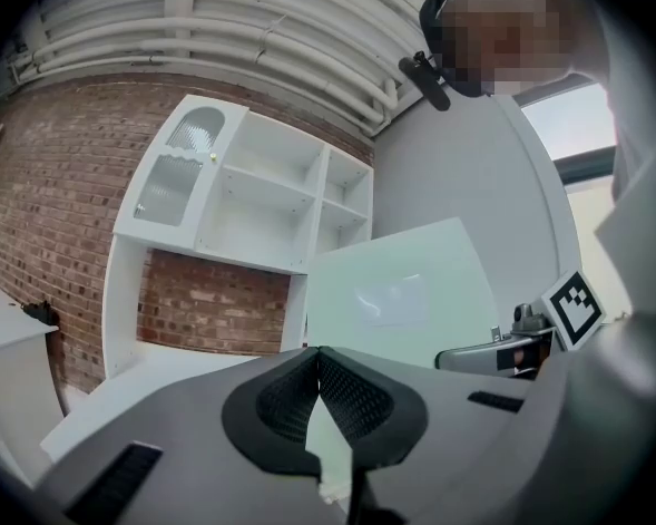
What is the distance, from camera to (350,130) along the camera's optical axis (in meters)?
1.287

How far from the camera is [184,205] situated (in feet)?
1.380

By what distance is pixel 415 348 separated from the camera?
16.3cm

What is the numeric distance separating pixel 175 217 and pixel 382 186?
133.5cm

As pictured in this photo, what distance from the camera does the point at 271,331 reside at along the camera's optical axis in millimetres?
829

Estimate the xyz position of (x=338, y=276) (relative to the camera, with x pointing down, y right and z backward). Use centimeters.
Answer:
(2.1, 1.5, -24.5)

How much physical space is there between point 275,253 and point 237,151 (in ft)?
1.829

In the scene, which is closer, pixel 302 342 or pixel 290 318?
pixel 302 342

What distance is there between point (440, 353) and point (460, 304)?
0.058 metres

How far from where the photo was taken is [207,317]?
0.677 meters

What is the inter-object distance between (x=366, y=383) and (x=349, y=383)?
14 millimetres

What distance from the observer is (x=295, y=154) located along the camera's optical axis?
0.805m

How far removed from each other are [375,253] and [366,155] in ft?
4.895

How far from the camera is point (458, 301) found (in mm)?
161

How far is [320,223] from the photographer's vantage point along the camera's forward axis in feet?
3.097

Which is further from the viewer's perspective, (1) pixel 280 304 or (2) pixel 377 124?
(2) pixel 377 124

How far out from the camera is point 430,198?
90.4cm

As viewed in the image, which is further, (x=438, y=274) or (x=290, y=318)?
(x=290, y=318)

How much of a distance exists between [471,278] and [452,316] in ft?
0.163

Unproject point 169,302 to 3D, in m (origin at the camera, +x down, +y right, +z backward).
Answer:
(0.186, -0.741, -0.589)

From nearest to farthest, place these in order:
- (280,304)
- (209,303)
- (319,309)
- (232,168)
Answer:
(319,309) → (232,168) → (209,303) → (280,304)

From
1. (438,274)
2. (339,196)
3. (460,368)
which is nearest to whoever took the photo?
(460,368)

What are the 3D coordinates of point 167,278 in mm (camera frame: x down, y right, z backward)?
(69, -750, -594)
